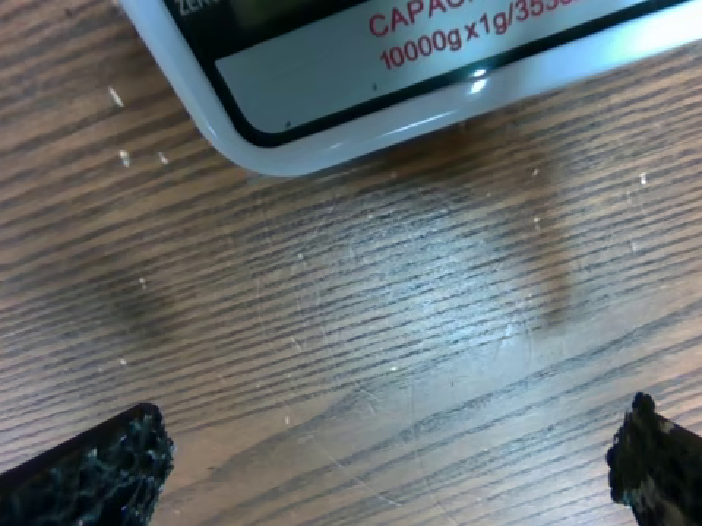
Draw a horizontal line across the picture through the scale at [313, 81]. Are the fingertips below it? yes
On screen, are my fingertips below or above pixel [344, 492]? above
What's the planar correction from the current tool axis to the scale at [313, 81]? left: 11 millimeters and up: 66 millimeters
